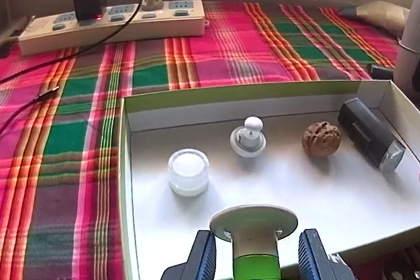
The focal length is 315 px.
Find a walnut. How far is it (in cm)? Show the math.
Position in the image: (323, 138)
Edge pixels: (301, 140), (341, 140)
Apparent size = 341 - 301 = 40 px
Real size ≈ 2.9 cm
Depth = focal length · real size / apparent size = 315 · 2.9 / 40 = 22.8 cm
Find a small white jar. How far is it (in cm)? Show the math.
Position in the image: (188, 173)
Edge pixels: (188, 148), (188, 197)
Apparent size = 197 - 148 = 49 px
Real size ≈ 3.2 cm
Depth = focal length · real size / apparent size = 315 · 3.2 / 49 = 20.6 cm
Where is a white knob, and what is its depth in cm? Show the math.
Position in the image: (249, 138)
Edge pixels: (230, 142), (263, 134)
Apparent size = √((263 - 230)² + (142 - 134)²) = 34 px
Real size ≈ 2.4 cm
Depth = focal length · real size / apparent size = 315 · 2.4 / 34 = 22.2 cm
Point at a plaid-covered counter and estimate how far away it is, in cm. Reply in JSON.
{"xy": [52, 169], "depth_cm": 20.1}
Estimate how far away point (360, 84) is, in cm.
26.7
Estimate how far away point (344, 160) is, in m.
0.24
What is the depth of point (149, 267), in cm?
16.3
